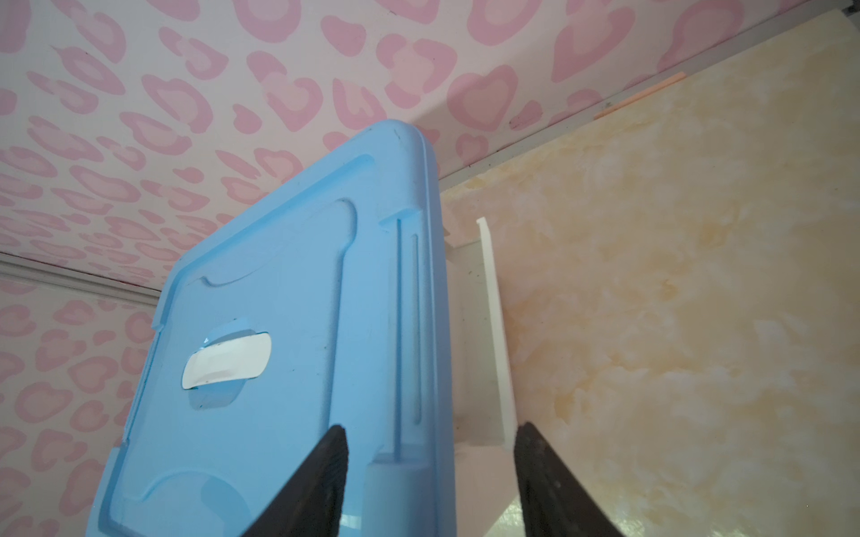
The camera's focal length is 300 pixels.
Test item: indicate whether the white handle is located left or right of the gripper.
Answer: left
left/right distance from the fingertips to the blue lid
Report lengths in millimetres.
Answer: 58 mm to the left
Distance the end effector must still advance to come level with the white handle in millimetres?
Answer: about 85 mm
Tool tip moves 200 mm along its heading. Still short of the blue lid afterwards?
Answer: no
